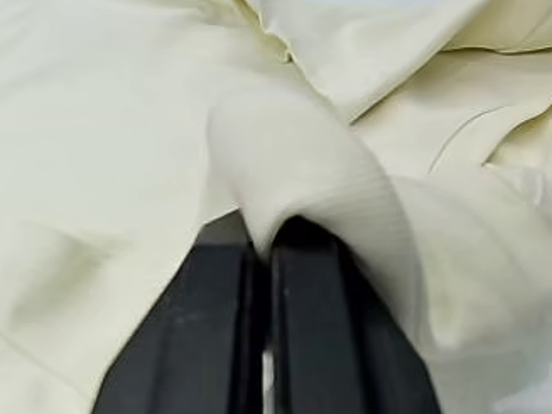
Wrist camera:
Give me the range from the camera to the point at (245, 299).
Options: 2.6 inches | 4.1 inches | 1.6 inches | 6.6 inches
2.6 inches
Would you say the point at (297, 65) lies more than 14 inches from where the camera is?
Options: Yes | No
No
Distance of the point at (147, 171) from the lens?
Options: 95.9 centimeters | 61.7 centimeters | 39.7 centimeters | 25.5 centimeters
25.5 centimeters
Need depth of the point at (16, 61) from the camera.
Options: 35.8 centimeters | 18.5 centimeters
35.8 centimeters
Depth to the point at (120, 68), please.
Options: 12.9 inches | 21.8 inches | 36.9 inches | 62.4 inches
12.9 inches
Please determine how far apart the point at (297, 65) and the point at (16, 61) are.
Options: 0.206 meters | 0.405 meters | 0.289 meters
0.206 meters
